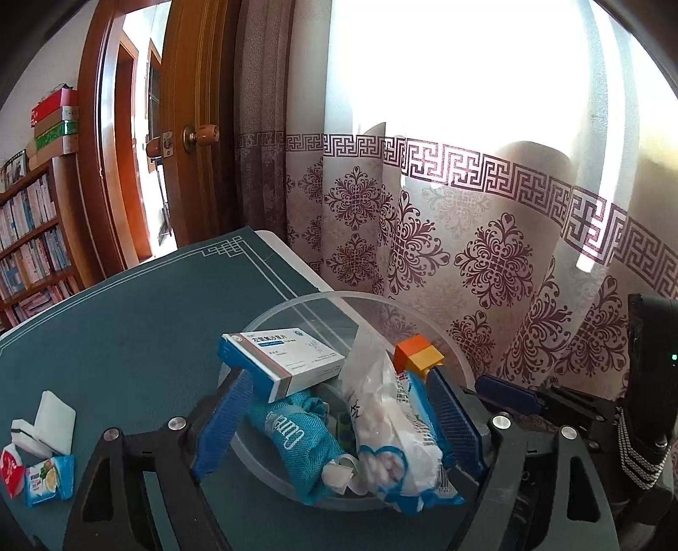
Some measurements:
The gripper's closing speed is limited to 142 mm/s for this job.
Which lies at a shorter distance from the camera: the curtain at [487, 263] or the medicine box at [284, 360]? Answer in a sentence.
The medicine box is nearer the lens.
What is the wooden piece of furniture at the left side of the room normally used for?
It is a bookcase, used for storing books.
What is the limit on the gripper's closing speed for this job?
The gripper's closing speed is limited to 142 mm/s.
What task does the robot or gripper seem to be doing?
It seems to be picking up or placing small items at a clear plastic bowl on the table.
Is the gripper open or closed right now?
It is open.
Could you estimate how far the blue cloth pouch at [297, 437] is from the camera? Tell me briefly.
Roughly 13.4 centimeters from the viewpoint.
